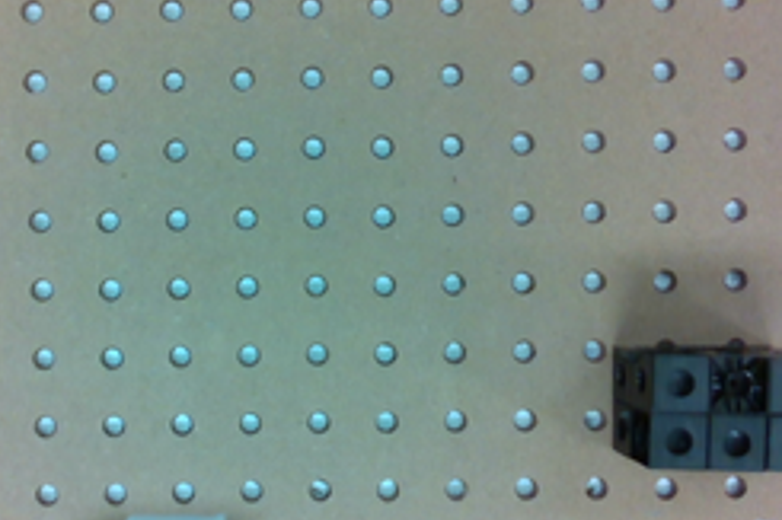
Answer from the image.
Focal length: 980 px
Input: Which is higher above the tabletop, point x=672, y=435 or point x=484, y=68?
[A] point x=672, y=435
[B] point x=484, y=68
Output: A
